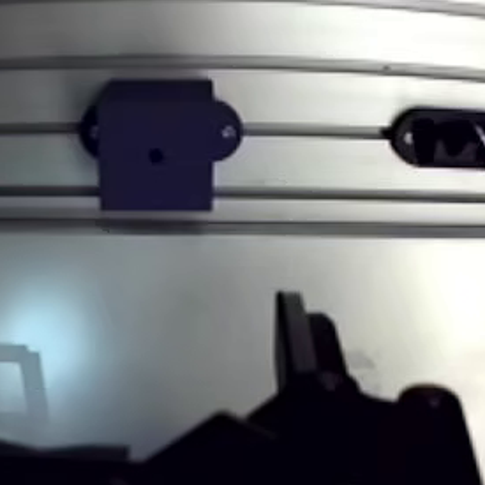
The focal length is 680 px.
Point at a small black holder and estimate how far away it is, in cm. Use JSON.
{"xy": [159, 129], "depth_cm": 42.2}
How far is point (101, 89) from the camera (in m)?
0.479
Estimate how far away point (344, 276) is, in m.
0.535
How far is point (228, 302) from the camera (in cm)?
54.2
